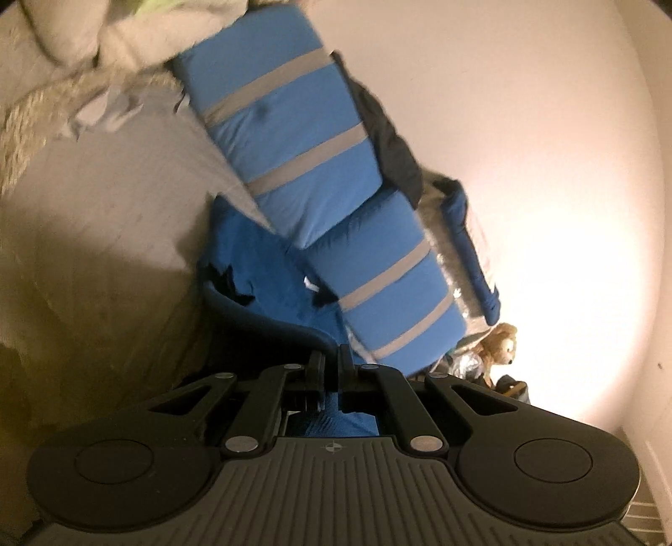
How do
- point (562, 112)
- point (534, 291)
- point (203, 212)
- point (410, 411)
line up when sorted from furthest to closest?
point (534, 291) → point (562, 112) → point (203, 212) → point (410, 411)

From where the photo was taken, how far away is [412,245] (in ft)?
2.630

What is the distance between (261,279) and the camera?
489 mm

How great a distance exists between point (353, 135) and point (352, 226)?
22.1cm

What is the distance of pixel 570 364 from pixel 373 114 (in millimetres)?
1912

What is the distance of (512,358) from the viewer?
115.7 centimetres

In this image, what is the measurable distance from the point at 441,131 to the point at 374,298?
0.628m

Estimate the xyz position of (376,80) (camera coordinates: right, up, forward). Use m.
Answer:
(0.140, 0.644, 0.851)

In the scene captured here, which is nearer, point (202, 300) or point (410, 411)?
point (410, 411)

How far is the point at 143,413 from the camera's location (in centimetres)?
6.2

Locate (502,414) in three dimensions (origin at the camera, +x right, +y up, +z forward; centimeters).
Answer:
(4.3, -3.5, 6.4)

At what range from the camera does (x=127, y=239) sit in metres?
0.290

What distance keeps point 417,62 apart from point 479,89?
24.1 cm

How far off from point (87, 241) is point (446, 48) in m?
1.113

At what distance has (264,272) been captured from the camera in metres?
0.509

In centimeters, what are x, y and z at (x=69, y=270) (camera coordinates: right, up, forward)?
(-24.4, 0.6, 20.6)

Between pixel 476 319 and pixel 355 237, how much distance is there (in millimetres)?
630

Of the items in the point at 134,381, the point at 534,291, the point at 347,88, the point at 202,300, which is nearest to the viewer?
the point at 134,381

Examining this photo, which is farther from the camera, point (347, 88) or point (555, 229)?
point (555, 229)

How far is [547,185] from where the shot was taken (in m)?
0.999

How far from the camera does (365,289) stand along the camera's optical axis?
31.48 inches

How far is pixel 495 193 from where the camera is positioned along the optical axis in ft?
3.380

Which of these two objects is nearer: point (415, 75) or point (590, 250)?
point (415, 75)
